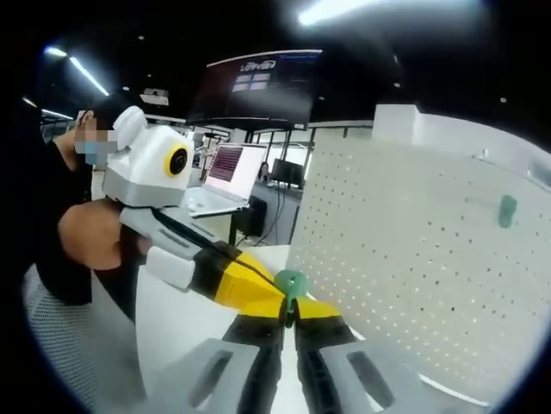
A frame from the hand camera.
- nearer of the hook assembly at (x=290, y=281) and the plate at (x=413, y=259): the hook assembly
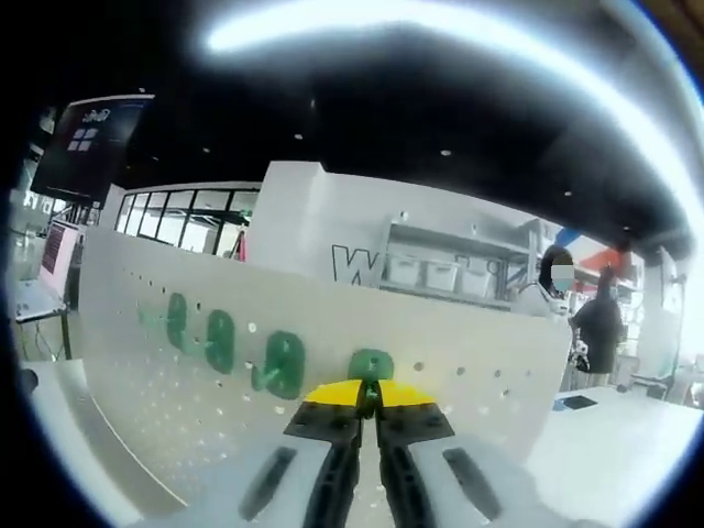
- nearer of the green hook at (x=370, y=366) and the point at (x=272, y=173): the green hook at (x=370, y=366)
